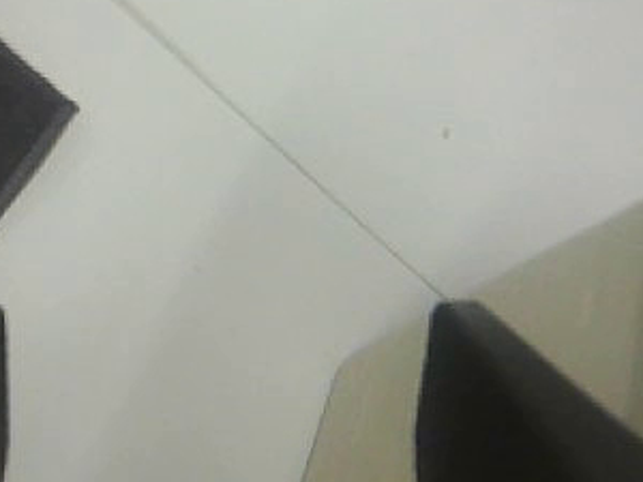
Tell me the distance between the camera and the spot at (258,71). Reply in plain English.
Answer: It's 50.5 cm away.
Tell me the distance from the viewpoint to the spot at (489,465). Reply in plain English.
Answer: That's 10.5 cm.
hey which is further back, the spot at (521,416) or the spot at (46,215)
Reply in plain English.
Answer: That's the spot at (46,215).
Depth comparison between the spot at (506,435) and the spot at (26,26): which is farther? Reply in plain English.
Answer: The spot at (26,26).
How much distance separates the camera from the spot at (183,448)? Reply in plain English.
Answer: It's about 42.3 cm away.
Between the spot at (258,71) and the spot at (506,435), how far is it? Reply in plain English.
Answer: Around 41.9 cm, point to point.
